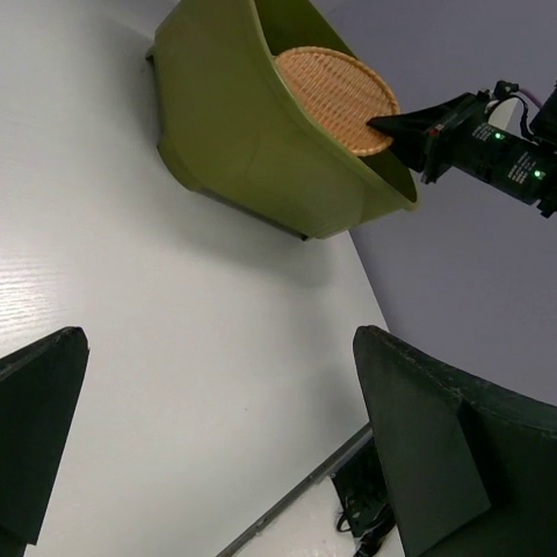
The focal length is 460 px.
- Forward gap along the gripper's pointing direction between gripper tips and the olive-green plastic bin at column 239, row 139, in inches?
- Approx. 12.4 inches.
- L/R offset to the olive-green plastic bin from the tips, in inches?
- Close to 0.4 inches right.
